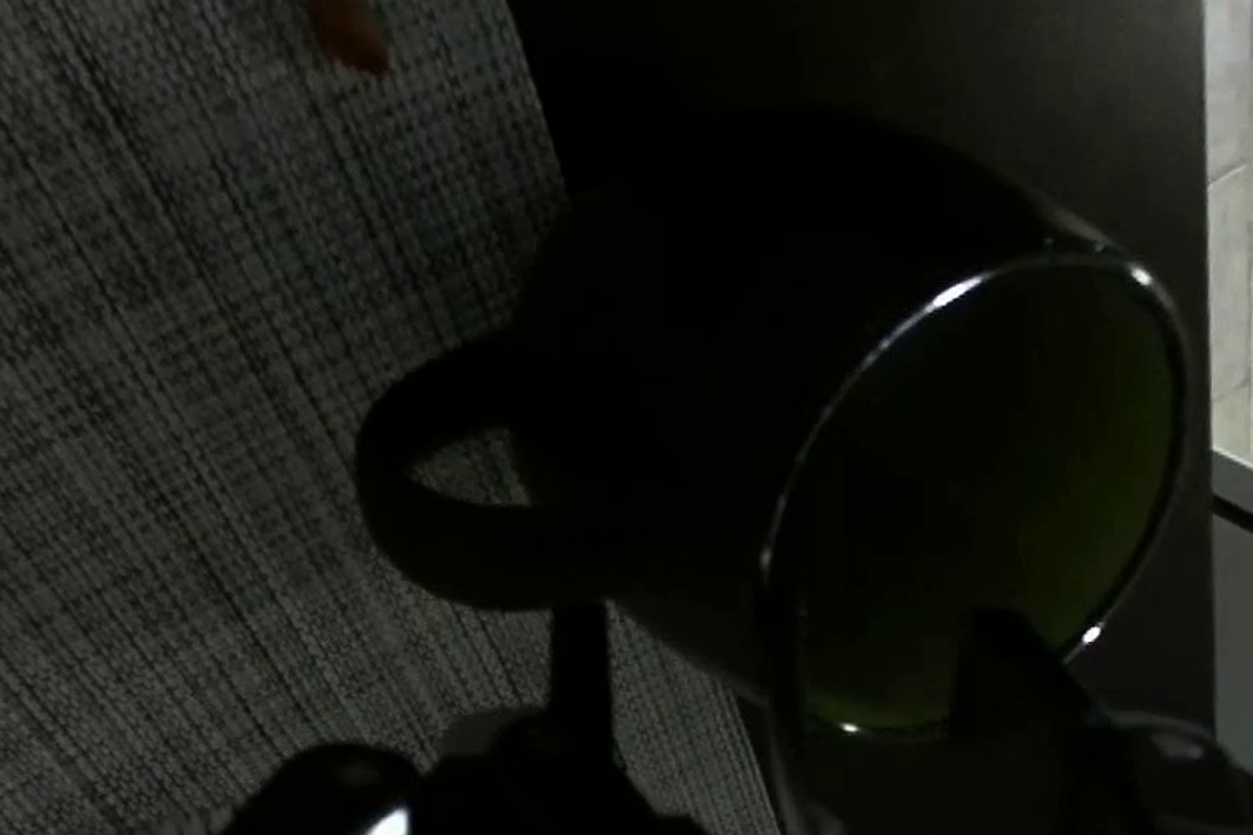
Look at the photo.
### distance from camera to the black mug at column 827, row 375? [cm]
Estimated at 17.0 centimeters.

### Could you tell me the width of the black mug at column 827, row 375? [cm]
Just about 12.1 centimeters.

